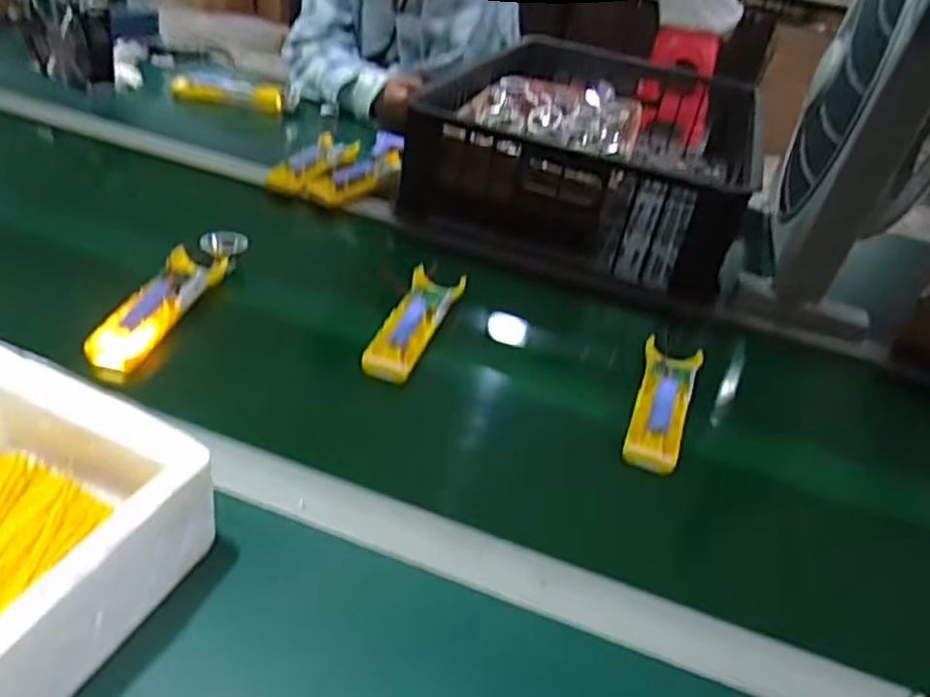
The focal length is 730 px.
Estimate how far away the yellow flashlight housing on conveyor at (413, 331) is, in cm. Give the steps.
Opposite edges: (463, 274), (395, 384)
Real span ≈ 12.3 cm
Span in pixels = sqrt((463 - 395)^2 + (384 - 274)^2) = 129 px
Depth = focal length * real span / span in pixels = 730 * 12.3 / 129 = 69.6 cm
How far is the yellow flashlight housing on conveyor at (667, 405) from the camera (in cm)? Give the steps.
Opposite edges: (699, 349), (666, 475)
Real span ≈ 11.6 cm
Span in pixels = sqrt((699 - 666)^2 + (475 - 349)^2) = 130 px
Depth = focal length * real span / span in pixels = 730 * 11.6 / 130 = 65.1 cm
